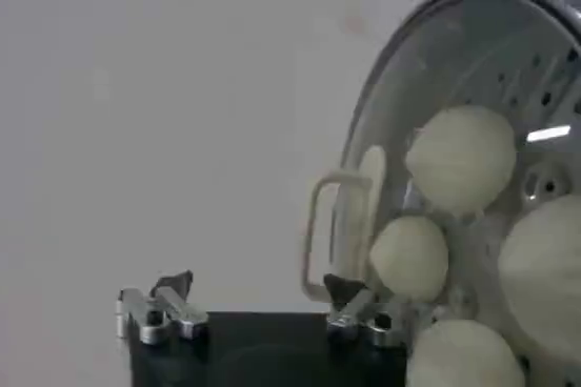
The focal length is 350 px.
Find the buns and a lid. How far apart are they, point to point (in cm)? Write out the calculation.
Buns: pixel (460, 158), depth ≈ 22.8 cm
Lid: pixel (497, 158), depth ≈ 22.1 cm
Offset in the image plane ≈ 1.9 cm
Depth offset = 22.8 − 22.1 = 0.7 cm
Total distance = √(offset in the image plane² + depth offset²) = √(1.9² + 0.7²) = 2.0 cm
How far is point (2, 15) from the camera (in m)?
0.568
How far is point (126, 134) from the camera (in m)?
0.579
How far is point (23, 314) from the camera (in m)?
0.565
